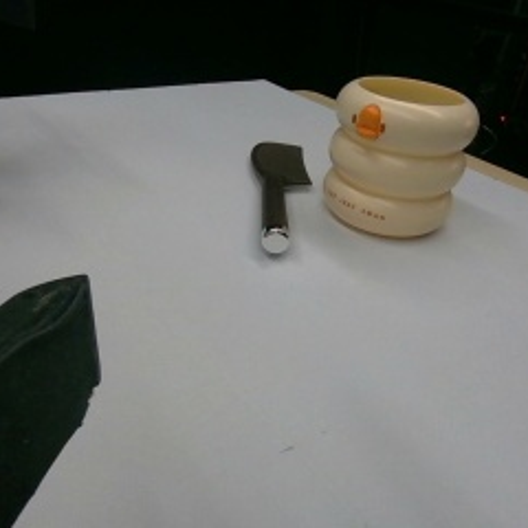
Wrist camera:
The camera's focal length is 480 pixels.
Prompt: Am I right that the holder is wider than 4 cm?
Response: yes

